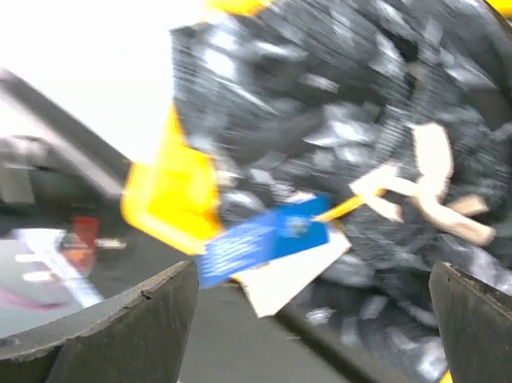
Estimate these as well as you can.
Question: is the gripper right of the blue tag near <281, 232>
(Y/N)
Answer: Y

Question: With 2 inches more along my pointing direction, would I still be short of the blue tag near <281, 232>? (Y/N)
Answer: Y

